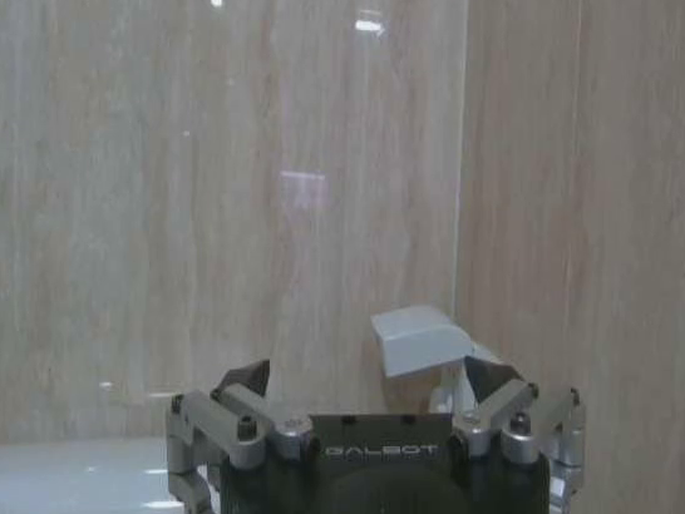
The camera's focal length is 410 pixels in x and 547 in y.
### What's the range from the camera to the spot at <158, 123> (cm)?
Its depth is about 54.5cm.

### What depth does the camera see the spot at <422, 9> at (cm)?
I'd estimate 57.8cm.

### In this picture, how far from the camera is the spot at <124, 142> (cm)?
54.1cm from the camera.

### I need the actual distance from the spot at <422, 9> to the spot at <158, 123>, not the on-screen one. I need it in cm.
~38.3cm

